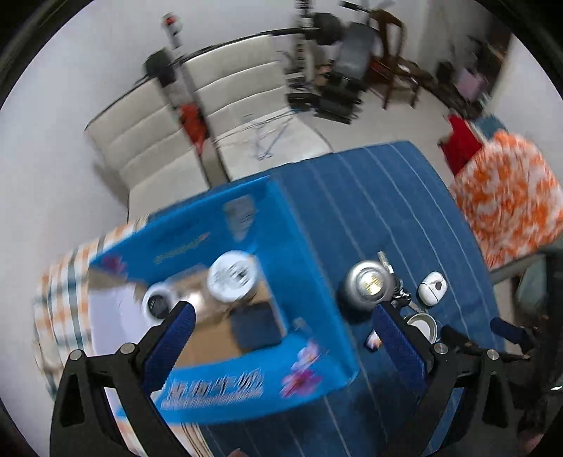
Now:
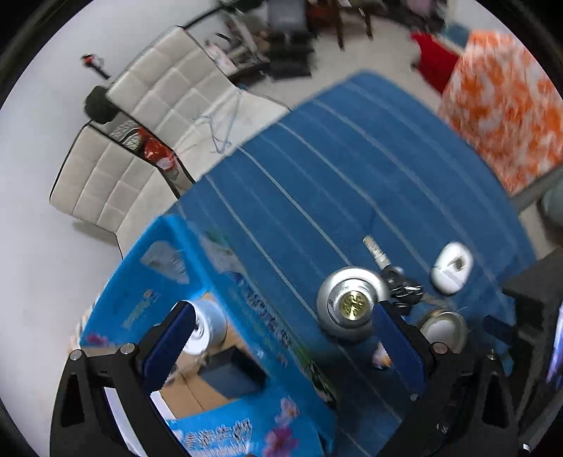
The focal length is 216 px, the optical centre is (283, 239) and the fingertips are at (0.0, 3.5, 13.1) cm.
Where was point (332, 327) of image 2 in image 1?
[355, 296]
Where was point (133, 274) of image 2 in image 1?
[207, 213]
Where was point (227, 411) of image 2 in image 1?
[240, 362]
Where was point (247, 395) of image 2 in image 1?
[261, 350]
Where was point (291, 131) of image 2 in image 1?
[345, 163]
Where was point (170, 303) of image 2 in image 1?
[216, 253]
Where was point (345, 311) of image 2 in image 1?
[367, 287]
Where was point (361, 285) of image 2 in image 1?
[379, 273]
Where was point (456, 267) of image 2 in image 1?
[436, 287]
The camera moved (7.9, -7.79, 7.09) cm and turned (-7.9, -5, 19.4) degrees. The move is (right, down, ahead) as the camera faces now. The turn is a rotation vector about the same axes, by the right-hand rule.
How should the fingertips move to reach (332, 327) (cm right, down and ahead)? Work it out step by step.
Match in image 1: (355, 296)
Lens distortion: small
Corrected for the turn = (355, 296) rotated by (7.9, 5, -19.4) degrees = (385, 237)
Parallax in y = 237 − 327 = -90 px
Pixels from centre = 237 − 239 = -2 px
Depth = (focal length × move down − pixels from centre × move ahead) ÷ parallax = (216 × (-7.79) − (-2) × 7.09) ÷ (-90) = (-1682.64 − (-14.18)) ÷ (-90) = -1668.46 ÷ (-90) = 18.5 cm
Right of the camera ≈ 4.6 cm
Down from the camera ≈ 8.2 cm
Offset = (right, down, depth) − fingertips = (4.6, 8.2, 18.5) − (0.0, 3.5, 13.1) = (4.6, 4.7, 5.4) cm
Between the fingers? no
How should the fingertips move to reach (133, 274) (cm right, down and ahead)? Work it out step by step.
Match in image 1: (207, 213)
Lens distortion: too large to triangulate
Estimated depth ≈ 19.2 cm
Right of the camera ≈ -16.3 cm
Down from the camera ≈ 3.9 cm
Offset = (right, down, depth) − fingertips = (-16.3, 3.9, 19.2) − (0.0, 3.5, 13.1) = (-16.3, 0.4, 6.1) cm
Between the fingers? no
